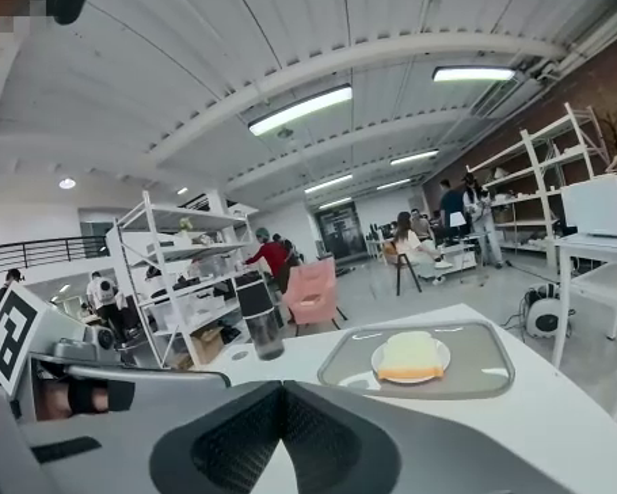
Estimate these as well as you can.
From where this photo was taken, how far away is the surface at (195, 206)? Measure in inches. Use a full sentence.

The range from the camera to the surface at (195, 206) is 264.6 in.

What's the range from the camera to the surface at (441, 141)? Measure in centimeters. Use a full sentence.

In camera coordinates, the surface at (441, 141) has a depth of 451.5 cm.

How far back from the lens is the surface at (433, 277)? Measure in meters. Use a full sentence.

Seen from the camera, the surface at (433, 277) lies at a depth of 3.261 m.

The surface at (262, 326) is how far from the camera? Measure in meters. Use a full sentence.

The surface at (262, 326) has a depth from the camera of 0.518 m.

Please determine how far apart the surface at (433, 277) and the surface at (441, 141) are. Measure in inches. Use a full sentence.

The direct distance between the surface at (433, 277) and the surface at (441, 141) works out to 139.3 in.

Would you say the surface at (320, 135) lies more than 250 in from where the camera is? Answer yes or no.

No

